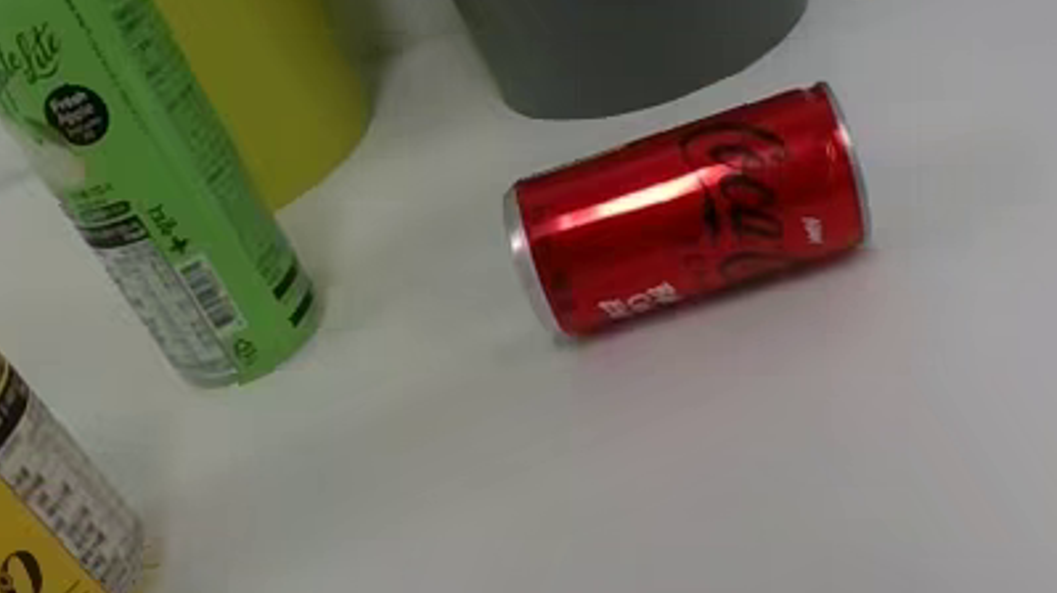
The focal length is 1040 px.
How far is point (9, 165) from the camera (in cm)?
68.0
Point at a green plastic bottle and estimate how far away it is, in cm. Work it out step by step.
Position in the image: (51, 22)
Edges: (16, 136), (168, 31)
Span in the image = √((168 - 16)² + (136 - 31)²) = 185 px
Physical span ≈ 6.0 cm
Distance = focal length · physical span / span in the image = 1040 · 6.0 / 185 = 33.7 cm
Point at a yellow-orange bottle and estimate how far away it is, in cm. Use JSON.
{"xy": [3, 536], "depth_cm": 27.4}
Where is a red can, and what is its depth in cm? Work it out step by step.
Position in the image: (748, 194)
Edges: (519, 272), (854, 160)
Span in the image = √((854 - 519)² + (272 - 160)²) = 353 px
Physical span ≈ 10.3 cm
Distance = focal length · physical span / span in the image = 1040 · 10.3 / 353 = 30.3 cm
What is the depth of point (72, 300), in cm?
51.1
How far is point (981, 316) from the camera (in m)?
0.29
